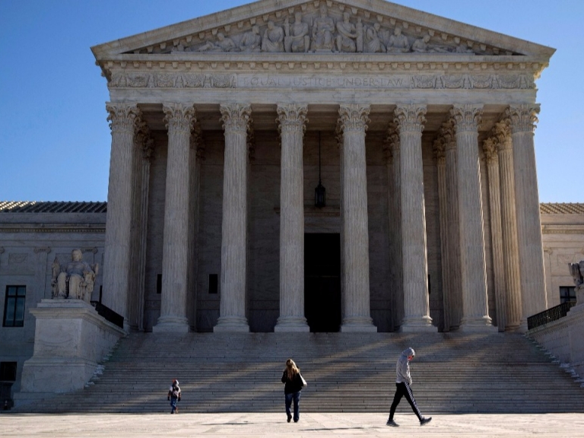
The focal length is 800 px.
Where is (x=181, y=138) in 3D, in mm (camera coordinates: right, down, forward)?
(-5253, -3845, 38140)

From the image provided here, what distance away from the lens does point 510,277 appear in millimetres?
40032

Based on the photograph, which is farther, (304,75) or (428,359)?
(304,75)

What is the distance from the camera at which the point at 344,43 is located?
3881 cm

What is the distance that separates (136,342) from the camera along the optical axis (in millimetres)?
33831

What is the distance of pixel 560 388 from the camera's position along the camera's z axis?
90.5 feet

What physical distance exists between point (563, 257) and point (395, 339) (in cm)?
1501

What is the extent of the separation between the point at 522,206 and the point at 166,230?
1658 centimetres

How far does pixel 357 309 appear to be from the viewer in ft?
119

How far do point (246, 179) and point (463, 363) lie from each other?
1429cm

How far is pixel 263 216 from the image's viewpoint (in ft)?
144

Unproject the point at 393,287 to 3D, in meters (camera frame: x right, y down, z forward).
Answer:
(5.20, 3.53, 41.14)

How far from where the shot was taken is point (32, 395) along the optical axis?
90.6 feet

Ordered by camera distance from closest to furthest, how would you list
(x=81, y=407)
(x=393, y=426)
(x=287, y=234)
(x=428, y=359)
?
(x=393, y=426) < (x=81, y=407) < (x=428, y=359) < (x=287, y=234)

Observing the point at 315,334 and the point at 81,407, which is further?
the point at 315,334

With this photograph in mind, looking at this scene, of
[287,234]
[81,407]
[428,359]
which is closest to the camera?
[81,407]

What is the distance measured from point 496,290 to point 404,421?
23366 millimetres

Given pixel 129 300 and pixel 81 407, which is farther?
pixel 129 300

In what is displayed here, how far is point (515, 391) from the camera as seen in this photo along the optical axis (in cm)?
2718

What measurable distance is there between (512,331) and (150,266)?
18.4 m

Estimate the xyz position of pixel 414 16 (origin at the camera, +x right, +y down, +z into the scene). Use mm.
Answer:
(5907, -9748, 38608)

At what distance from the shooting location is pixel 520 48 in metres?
38.4

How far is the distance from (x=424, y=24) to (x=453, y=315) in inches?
566
